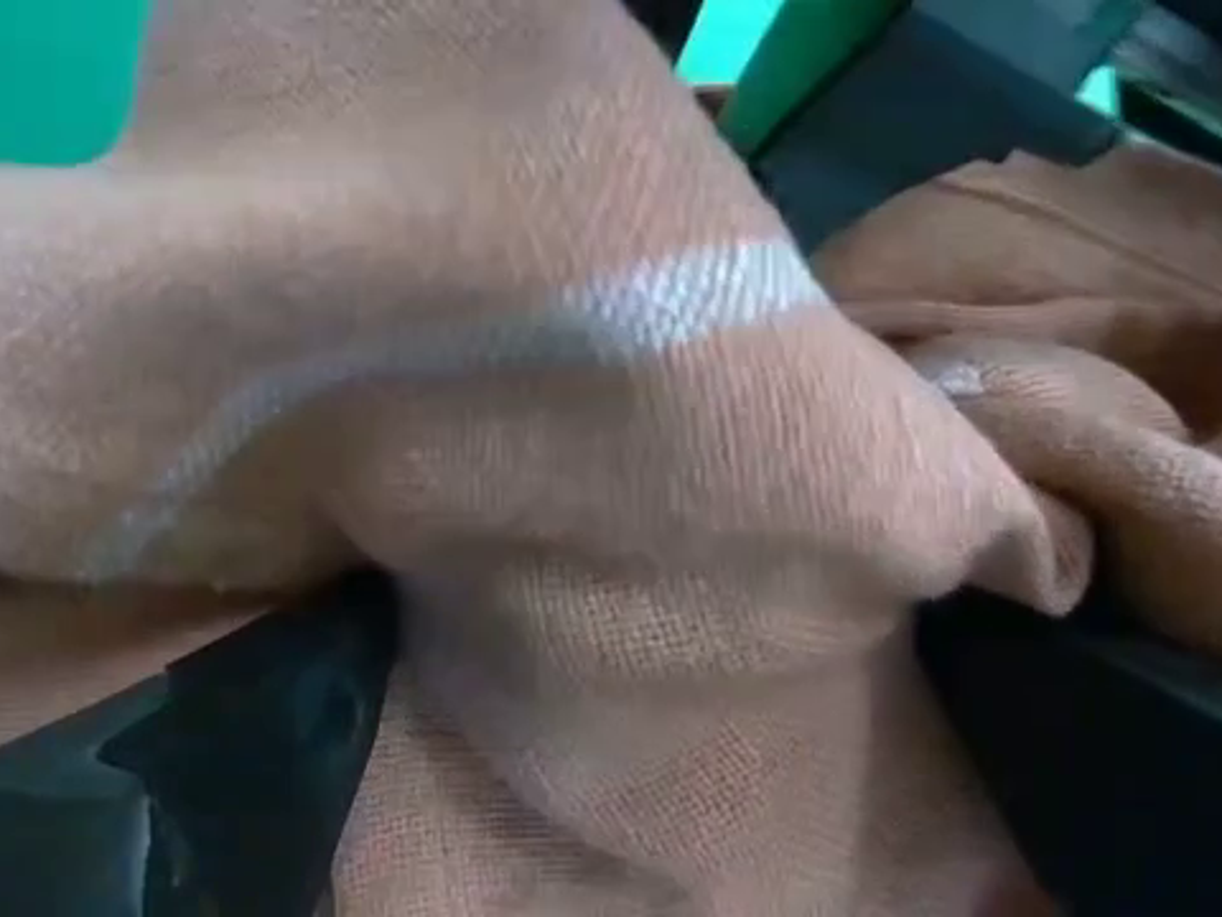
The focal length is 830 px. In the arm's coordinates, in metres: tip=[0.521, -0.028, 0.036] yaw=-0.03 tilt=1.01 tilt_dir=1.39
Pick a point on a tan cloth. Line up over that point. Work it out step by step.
Tan cloth: at (413, 322)
Where the gripper would land: (671, 602)
Offset right in the picture ≈ -0.037 m
Offset up in the picture ≈ 0.001 m
Picture right, in the arm's axes = (cos(yaw), sin(yaw)) = (cos(-0.03), sin(-0.03)) = (1.000, -0.030)
Picture up, in the arm's axes = (-sin(yaw), cos(yaw)) = (0.030, 1.000)
Move = offset right · picture right + offset up · picture up = -0.037 · (1.000, -0.030) + 0.001 · (0.030, 1.000) = (-0.037, 0.002) m
Goal = tip + move = (0.521, -0.028) + (-0.037, 0.002) = (0.484, -0.026) m
Length of the move = √((-0.037)² + 0.002²) = 0.037 m
Lined up to begin with (within 0.02 m)? 0.037 ≥ 0.02, so no
